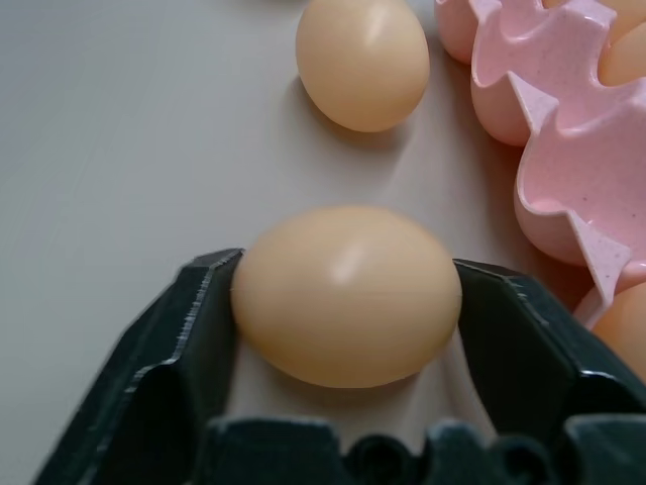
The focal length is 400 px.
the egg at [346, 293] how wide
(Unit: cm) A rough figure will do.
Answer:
5 cm.
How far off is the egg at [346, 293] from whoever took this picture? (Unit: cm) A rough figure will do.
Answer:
7 cm.
